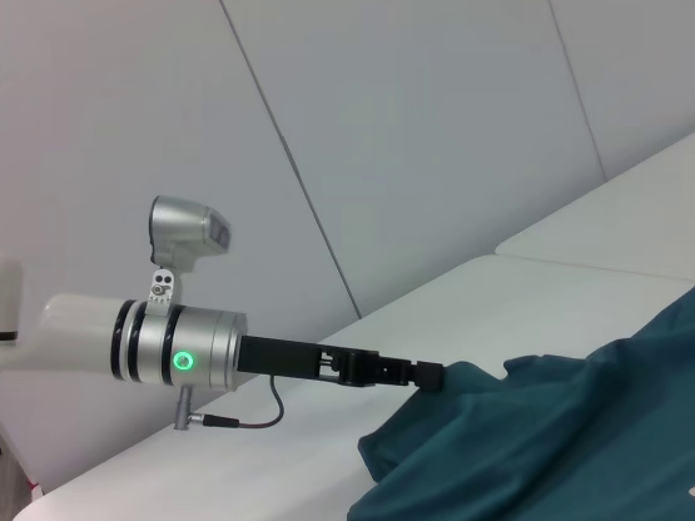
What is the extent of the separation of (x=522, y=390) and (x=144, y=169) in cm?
47.6

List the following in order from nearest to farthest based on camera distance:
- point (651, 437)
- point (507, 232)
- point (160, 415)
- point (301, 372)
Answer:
point (651, 437) → point (301, 372) → point (160, 415) → point (507, 232)

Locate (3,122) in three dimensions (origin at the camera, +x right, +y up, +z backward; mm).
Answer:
(-334, 134, -755)

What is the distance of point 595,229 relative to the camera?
2.725 ft

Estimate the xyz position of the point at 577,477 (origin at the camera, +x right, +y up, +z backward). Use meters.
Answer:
(0.132, -0.124, -0.432)

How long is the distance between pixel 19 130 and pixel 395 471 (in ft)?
1.692

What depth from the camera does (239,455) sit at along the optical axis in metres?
0.678

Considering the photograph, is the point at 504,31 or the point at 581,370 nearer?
the point at 581,370

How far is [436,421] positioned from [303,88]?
46.1 centimetres

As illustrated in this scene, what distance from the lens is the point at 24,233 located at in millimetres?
780

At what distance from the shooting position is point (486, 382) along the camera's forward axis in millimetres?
541

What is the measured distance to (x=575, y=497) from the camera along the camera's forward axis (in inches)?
16.44

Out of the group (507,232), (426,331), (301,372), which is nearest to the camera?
(301,372)

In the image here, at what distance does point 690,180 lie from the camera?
0.845 m

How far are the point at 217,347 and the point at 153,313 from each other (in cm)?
4.6

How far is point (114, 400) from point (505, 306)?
0.440m

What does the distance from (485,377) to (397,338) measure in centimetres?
23.8

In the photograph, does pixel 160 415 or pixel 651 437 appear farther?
pixel 160 415

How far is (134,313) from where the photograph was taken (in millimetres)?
479

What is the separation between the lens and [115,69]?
0.783 m

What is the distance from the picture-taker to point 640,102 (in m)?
1.010

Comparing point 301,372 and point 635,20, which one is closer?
point 301,372

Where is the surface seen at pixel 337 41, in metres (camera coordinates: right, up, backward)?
(-0.011, 0.247, -0.865)
